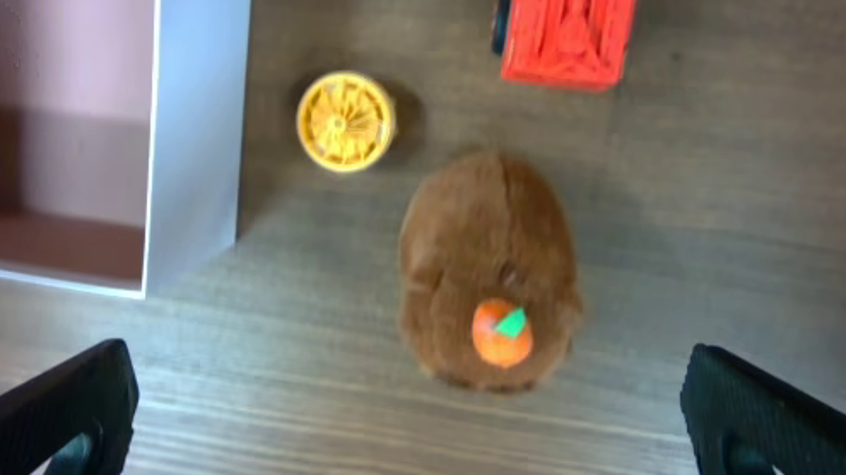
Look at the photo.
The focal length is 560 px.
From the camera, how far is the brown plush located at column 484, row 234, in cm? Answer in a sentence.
From the lens, the brown plush located at column 484, row 234 is about 21.7 cm away.
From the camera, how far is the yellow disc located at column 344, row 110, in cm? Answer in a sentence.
From the lens, the yellow disc located at column 344, row 110 is about 28.6 cm away.
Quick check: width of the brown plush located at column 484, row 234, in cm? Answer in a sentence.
The real-world width of the brown plush located at column 484, row 234 is close to 6.9 cm.
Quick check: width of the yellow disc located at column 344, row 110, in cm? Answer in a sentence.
The yellow disc located at column 344, row 110 has a width of 5.0 cm.
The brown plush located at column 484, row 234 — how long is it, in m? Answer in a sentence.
Tip to tip, the brown plush located at column 484, row 234 measures about 0.100 m.
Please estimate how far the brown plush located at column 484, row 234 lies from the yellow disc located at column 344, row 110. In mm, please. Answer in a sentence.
Measured point to point, the brown plush located at column 484, row 234 and the yellow disc located at column 344, row 110 are 108 mm apart.
